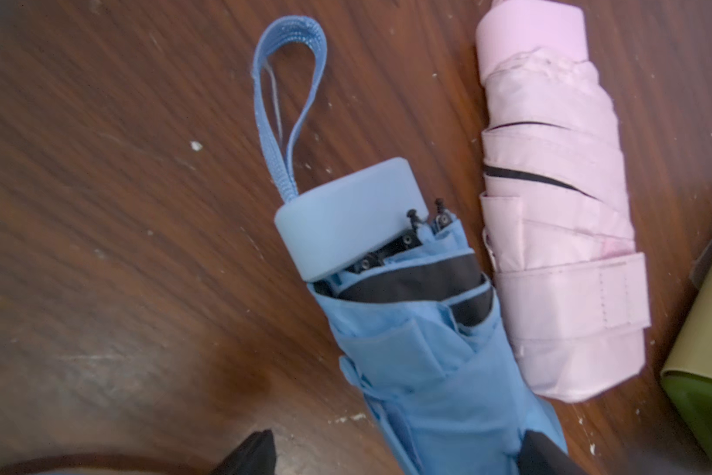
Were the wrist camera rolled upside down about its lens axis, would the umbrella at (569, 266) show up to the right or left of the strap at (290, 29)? left
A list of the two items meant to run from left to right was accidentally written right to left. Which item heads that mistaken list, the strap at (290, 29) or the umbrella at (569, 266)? the umbrella
